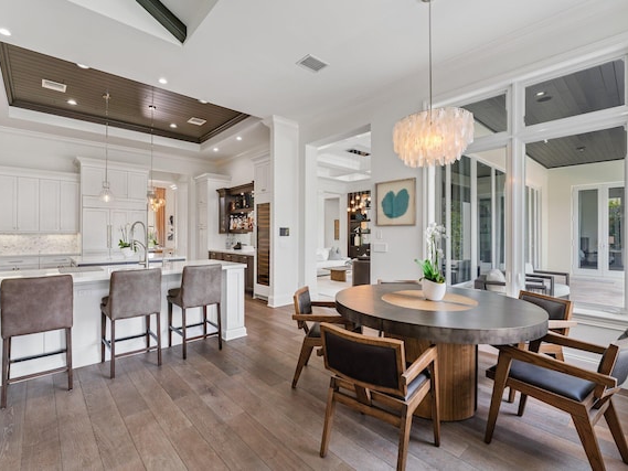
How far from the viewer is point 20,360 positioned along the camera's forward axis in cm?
244

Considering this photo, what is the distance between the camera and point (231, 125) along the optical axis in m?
6.34

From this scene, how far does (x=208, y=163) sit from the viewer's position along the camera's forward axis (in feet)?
28.2

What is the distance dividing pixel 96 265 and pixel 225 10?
4.06 m

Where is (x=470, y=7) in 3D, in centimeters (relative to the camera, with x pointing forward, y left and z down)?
(287, -139, -204)

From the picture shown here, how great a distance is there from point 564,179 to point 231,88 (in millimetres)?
4305

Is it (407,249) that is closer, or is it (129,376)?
(129,376)

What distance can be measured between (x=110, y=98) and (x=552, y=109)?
20.1 ft

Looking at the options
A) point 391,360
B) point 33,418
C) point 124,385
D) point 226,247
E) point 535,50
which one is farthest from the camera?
point 226,247

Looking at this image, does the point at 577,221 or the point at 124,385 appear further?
the point at 577,221

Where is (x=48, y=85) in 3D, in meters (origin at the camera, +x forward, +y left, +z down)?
(4.59, 3.99, -2.25)

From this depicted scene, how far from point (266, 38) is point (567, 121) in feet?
10.0

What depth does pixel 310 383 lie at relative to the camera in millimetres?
2750

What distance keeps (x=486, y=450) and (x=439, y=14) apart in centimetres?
349

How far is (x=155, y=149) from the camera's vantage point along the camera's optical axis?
7310 millimetres

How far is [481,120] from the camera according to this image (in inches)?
148

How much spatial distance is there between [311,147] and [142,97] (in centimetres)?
292

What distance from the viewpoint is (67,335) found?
253 centimetres

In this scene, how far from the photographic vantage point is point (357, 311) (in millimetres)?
2060

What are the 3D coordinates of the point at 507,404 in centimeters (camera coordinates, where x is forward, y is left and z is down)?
(247, -147, 129)

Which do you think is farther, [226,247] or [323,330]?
[226,247]

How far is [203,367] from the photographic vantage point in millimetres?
3009

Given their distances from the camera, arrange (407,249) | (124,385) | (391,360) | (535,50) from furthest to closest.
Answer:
(407,249)
(535,50)
(124,385)
(391,360)
